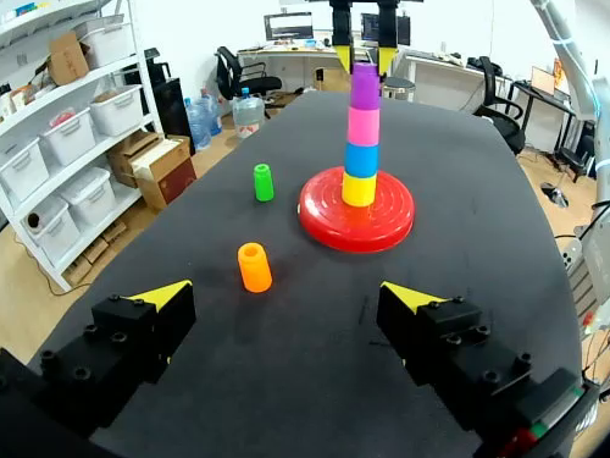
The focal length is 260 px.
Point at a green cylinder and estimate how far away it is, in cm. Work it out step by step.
Pixel: (264, 185)
Edges: (261, 164), (265, 200)
Size in the image = √((265 − 261)² + (200 − 164)²) = 36 px
Actual size ≈ 5.8 cm
Distance = focal length × actual size ÷ size in the image = 260 × 5.8 ÷ 36 = 41.9 cm
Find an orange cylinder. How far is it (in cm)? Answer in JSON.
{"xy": [254, 264], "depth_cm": 25.1}
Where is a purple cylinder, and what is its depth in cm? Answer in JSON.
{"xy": [365, 89], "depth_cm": 26.8}
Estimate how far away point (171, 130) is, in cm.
182.6
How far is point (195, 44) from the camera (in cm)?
207.3
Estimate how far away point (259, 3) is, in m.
2.606
